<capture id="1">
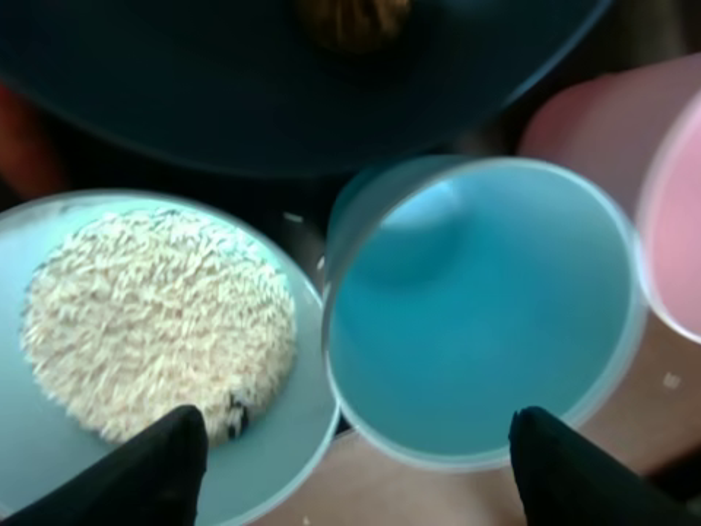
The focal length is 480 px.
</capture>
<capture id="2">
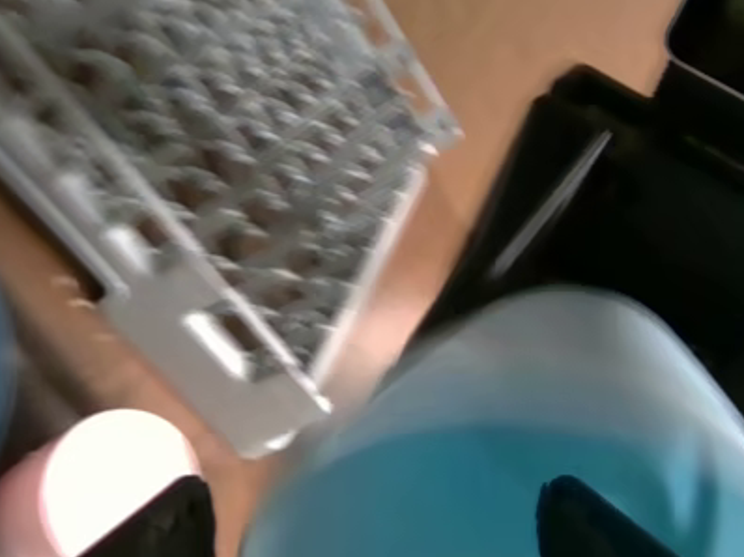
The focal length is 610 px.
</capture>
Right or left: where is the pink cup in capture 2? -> Left.
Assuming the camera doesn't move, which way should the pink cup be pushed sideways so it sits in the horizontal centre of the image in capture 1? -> Left.
